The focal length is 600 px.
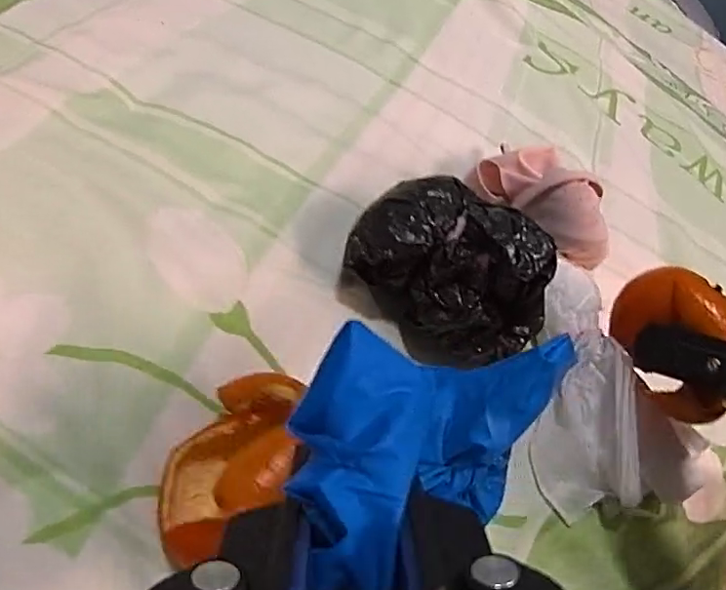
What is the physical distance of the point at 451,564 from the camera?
0.262 feet

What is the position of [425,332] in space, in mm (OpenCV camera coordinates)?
(25, 14, 234)

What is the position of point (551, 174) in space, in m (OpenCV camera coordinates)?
(0.093, -0.060, 0.283)

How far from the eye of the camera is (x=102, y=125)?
0.250 metres

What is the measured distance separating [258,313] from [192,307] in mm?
24

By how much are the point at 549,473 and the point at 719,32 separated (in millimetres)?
1680

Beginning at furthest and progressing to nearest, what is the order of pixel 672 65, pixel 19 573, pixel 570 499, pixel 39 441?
pixel 672 65 > pixel 570 499 > pixel 39 441 > pixel 19 573

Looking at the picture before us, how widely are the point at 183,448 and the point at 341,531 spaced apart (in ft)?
0.278

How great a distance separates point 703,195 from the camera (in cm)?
44.8

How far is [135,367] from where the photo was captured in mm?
187

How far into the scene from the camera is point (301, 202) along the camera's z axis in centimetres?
26.4

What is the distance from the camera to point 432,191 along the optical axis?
236 mm

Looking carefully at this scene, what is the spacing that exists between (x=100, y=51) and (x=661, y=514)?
0.363 metres

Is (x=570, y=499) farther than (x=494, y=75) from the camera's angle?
No

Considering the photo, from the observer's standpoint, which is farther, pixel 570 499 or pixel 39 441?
pixel 570 499

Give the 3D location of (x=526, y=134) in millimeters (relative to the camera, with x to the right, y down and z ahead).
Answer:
(111, -109, 388)

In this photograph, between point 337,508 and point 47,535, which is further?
point 47,535

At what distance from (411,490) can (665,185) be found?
1.367 ft

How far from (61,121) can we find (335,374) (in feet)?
0.691

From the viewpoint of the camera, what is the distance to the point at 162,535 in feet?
0.492

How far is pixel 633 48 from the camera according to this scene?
59.8 cm

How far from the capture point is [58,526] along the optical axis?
0.148m

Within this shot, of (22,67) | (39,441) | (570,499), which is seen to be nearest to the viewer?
(39,441)
